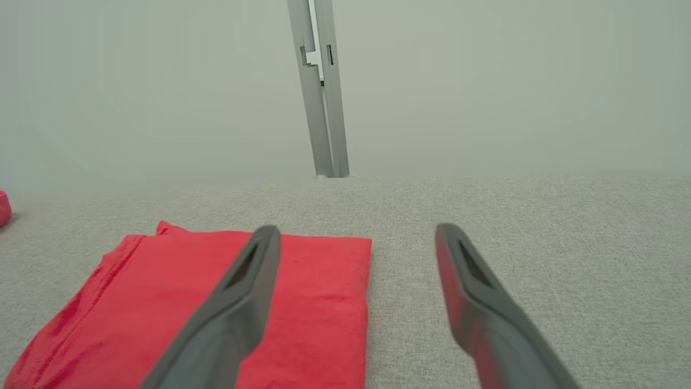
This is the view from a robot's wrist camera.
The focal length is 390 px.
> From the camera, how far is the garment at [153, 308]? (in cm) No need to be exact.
The garment at [153, 308] sits about 26 cm away.
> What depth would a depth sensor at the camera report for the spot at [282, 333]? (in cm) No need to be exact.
24 cm.
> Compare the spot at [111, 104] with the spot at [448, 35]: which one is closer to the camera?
Looks like the spot at [448, 35].
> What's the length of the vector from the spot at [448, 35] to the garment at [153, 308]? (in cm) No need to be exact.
My estimate is 64 cm.
